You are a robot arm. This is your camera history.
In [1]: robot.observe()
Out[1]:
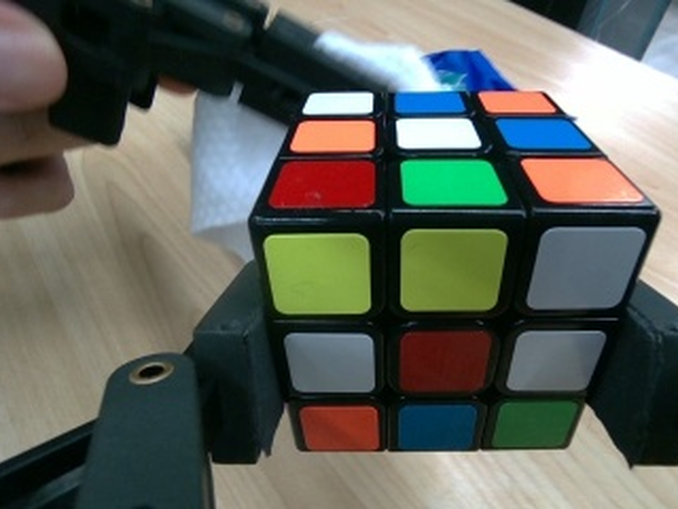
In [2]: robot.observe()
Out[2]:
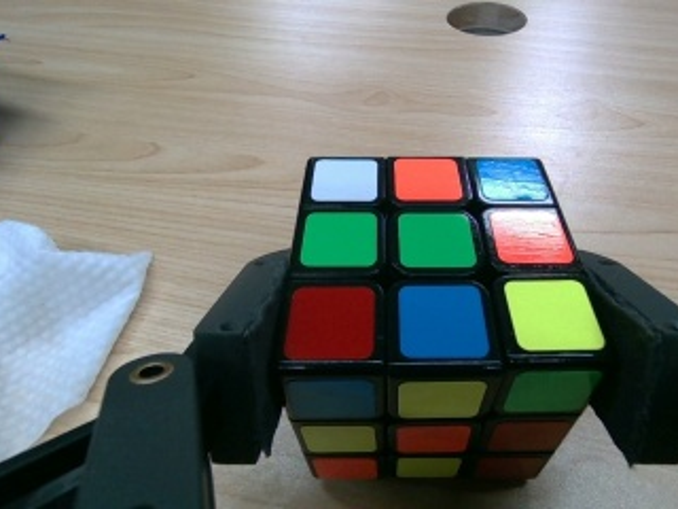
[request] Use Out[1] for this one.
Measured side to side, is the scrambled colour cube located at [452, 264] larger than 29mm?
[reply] yep
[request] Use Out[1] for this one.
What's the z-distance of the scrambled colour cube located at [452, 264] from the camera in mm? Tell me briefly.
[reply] I'd say 68mm.
